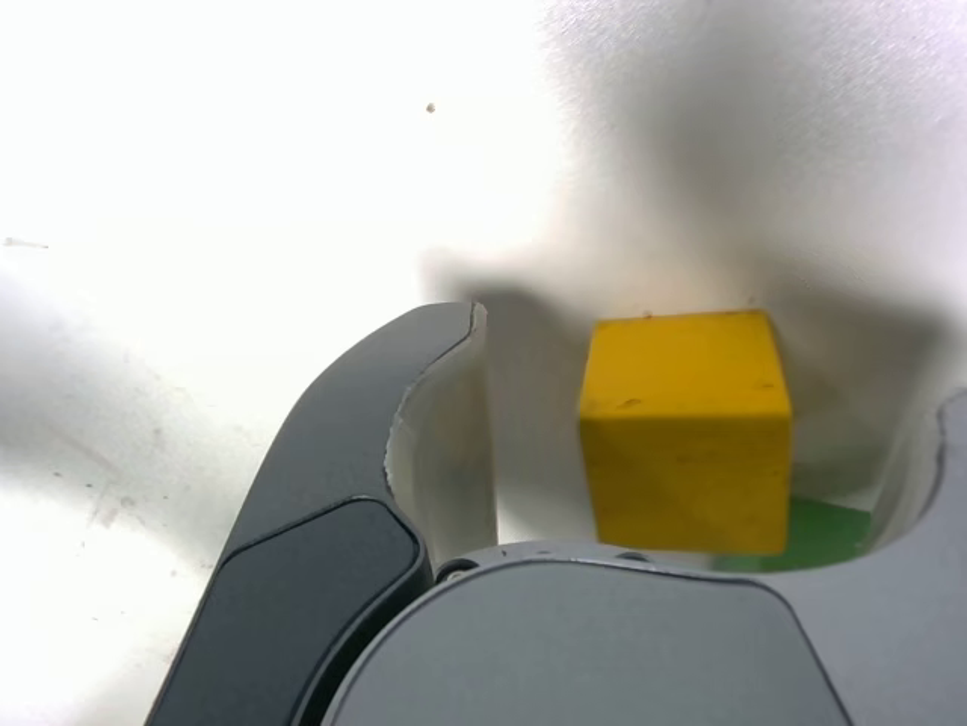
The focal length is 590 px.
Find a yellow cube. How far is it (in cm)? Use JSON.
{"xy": [688, 431], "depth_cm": 11.7}
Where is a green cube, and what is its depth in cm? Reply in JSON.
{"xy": [809, 530], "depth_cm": 16.0}
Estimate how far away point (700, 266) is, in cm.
13.7
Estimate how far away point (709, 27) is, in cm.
11.2
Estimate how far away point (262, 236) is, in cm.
16.4
